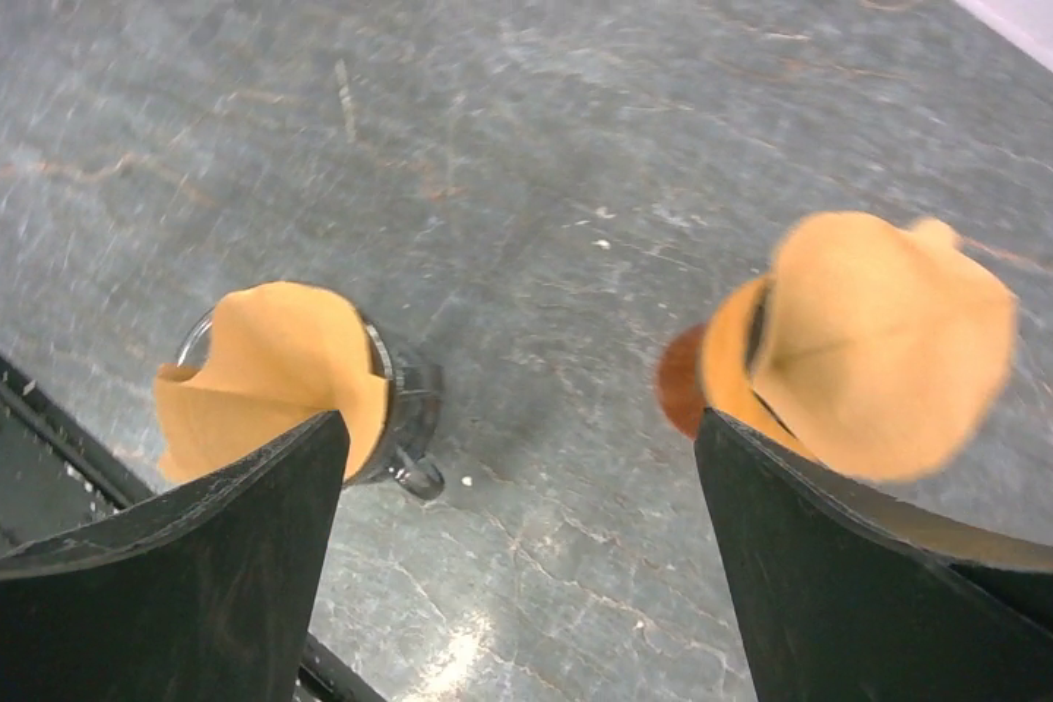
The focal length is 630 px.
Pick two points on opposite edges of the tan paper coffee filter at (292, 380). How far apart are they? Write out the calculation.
True size ≈ 10.0 cm
Opposite edges: (154, 383), (383, 379)
Apparent size = √((383 - 154)² + (383 - 379)²) = 229 px
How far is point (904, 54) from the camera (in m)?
0.51
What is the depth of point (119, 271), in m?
0.47
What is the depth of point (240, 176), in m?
0.48
